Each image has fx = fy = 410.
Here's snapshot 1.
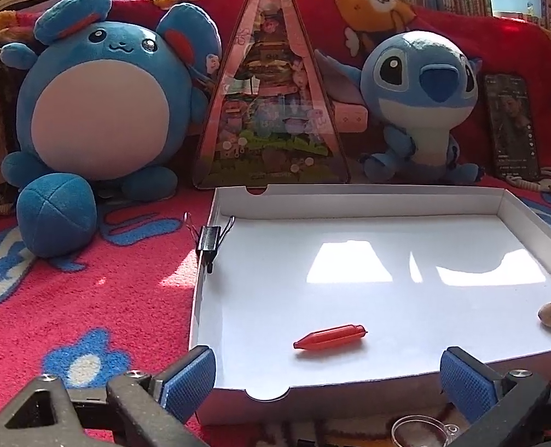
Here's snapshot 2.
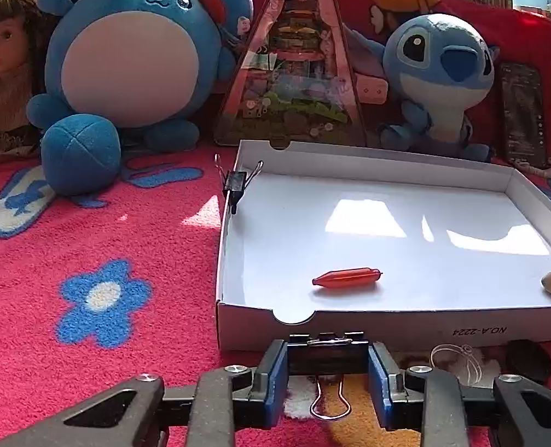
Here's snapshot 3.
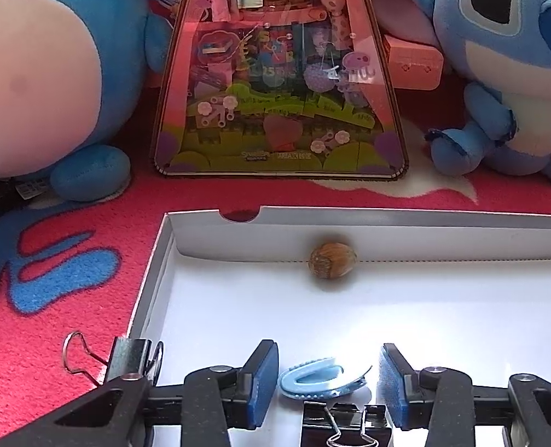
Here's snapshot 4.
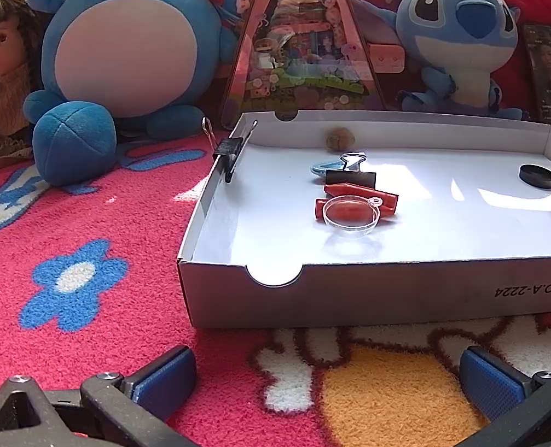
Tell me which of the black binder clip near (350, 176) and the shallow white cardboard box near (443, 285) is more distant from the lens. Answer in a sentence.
Of the pair the black binder clip near (350, 176) and the shallow white cardboard box near (443, 285), the one farther out is the black binder clip.
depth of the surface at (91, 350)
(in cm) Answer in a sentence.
From where the picture was taken, the surface at (91, 350) is about 16.0 cm away.
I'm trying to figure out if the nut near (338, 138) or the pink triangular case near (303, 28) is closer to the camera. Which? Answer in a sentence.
Depth-wise, of the nut near (338, 138) and the pink triangular case near (303, 28), the nearer is the nut.
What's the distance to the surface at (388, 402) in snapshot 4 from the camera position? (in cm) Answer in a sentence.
By my estimate, the surface at (388, 402) in snapshot 4 is 13.0 cm from the camera.
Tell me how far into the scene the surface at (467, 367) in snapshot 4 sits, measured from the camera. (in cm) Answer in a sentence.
The surface at (467, 367) in snapshot 4 has a depth from the camera of 12.3 cm.
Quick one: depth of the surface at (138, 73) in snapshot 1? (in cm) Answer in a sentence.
By my estimate, the surface at (138, 73) in snapshot 1 is 37.8 cm from the camera.
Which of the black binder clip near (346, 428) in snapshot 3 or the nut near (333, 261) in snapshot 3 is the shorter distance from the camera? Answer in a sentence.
Of the black binder clip near (346, 428) in snapshot 3 and the nut near (333, 261) in snapshot 3, nearest the camera position is the black binder clip.
